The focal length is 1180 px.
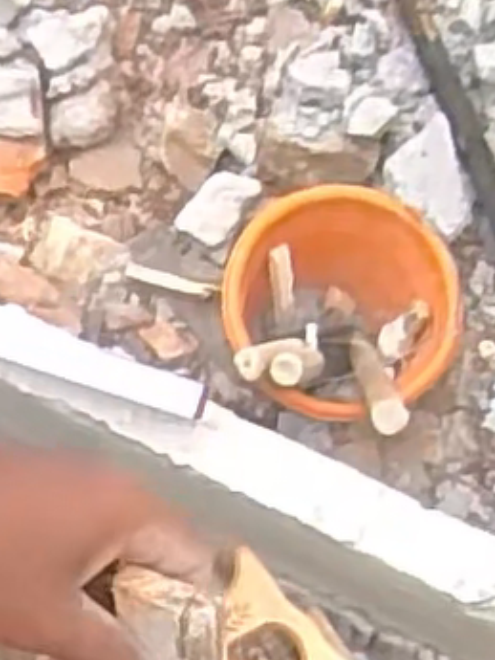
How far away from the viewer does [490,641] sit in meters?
1.18

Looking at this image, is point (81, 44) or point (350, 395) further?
point (81, 44)

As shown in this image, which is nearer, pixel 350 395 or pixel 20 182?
pixel 350 395

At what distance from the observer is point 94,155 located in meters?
1.51

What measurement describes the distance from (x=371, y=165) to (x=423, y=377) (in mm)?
337

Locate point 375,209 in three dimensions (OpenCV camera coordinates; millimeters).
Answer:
(138, -128, 1345)

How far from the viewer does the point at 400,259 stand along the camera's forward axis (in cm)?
140.8

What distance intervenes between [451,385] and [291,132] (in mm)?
383

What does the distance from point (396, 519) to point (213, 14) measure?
794mm

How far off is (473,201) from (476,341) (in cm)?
17.2

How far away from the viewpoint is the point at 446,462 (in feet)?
4.64

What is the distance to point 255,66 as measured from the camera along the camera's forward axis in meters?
1.62

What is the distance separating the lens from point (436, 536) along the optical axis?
1161mm

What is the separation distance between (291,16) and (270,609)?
1.09m

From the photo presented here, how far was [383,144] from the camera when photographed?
153.3cm

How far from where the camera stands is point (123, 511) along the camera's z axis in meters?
0.45

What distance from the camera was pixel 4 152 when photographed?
4.741 feet

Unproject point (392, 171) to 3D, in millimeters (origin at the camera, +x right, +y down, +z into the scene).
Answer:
(184, -199, 1588)

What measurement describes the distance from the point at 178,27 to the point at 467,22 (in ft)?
1.28

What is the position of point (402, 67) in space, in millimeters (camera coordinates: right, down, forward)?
(196, -332, 1614)
